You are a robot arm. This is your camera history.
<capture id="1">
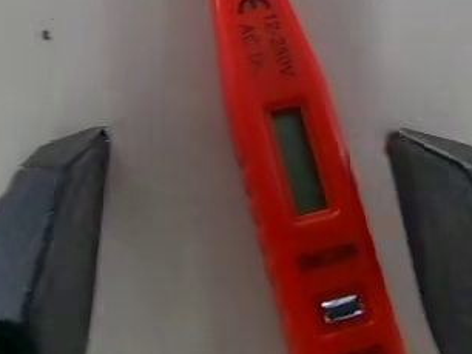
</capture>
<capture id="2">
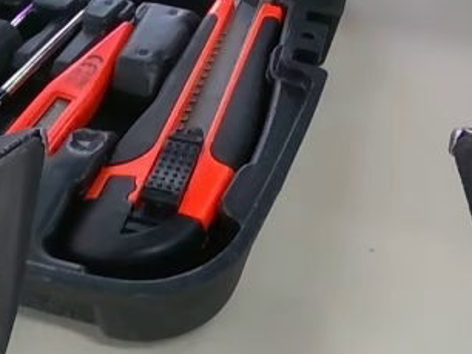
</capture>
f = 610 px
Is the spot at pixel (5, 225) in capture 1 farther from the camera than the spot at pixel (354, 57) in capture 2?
no
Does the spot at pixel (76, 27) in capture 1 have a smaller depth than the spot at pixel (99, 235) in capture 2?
yes
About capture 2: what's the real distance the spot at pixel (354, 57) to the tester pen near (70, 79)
10.7 cm
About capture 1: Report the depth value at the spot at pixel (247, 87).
9.5 cm
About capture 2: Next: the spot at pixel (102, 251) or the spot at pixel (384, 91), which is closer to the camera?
the spot at pixel (102, 251)
